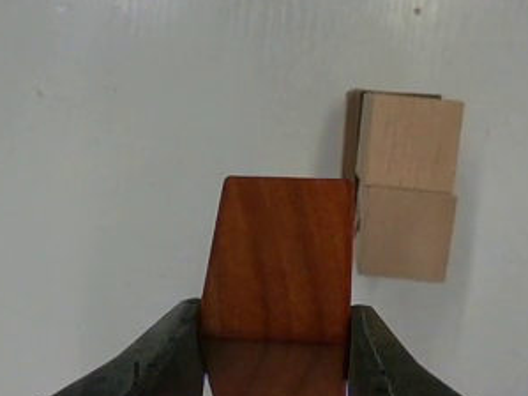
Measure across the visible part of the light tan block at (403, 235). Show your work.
Real size ≈ 2.9 cm
Edges: (399, 278), (408, 192)
Size in the image = √((408 − 399)² + (278 − 192)²) = 86 px
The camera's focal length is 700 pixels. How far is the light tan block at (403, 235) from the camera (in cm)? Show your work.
Distance = focal length × real size ÷ size in the image = 700 × 2.9 ÷ 86 = 23.6 cm
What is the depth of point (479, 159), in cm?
32.6
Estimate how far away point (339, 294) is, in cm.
13.7
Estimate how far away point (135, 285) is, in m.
0.341
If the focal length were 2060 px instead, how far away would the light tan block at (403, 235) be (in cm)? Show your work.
Distance = focal length × real size ÷ size in the image = 2060 × 2.9 ÷ 86 = 69.5 cm
